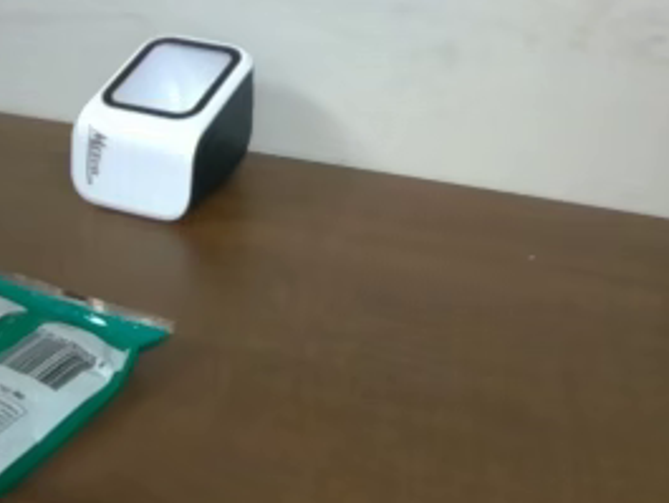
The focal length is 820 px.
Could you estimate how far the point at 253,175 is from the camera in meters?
0.617

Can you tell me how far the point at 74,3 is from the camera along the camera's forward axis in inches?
25.35

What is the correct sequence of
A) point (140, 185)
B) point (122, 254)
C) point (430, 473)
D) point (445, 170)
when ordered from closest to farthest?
1. point (430, 473)
2. point (122, 254)
3. point (140, 185)
4. point (445, 170)

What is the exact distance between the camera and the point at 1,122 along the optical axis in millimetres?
679

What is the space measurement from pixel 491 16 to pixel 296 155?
184 mm

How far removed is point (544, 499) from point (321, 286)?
0.190m

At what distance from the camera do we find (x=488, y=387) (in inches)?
16.04

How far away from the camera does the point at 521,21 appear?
0.563m

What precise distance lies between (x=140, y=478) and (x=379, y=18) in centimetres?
37.8

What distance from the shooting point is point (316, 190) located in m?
0.602

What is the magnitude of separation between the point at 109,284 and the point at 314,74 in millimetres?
241

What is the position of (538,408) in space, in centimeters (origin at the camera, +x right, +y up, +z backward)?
(10.0, -7.6, -39.5)

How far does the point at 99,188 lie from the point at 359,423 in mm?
267

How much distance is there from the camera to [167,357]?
0.413 metres

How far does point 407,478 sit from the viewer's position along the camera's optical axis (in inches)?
13.71

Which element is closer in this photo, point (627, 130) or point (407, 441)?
point (407, 441)

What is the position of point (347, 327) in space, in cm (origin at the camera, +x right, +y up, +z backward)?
(0.7, -4.1, -44.6)

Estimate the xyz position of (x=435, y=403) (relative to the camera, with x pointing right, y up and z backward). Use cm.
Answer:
(4.9, -7.3, -39.5)

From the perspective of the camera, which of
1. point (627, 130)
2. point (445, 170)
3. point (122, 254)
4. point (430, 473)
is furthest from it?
point (445, 170)

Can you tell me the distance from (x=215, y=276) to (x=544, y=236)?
226mm

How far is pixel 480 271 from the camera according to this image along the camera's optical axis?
1.672 ft

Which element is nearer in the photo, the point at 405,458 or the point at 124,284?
the point at 405,458

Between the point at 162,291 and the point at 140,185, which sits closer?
the point at 162,291
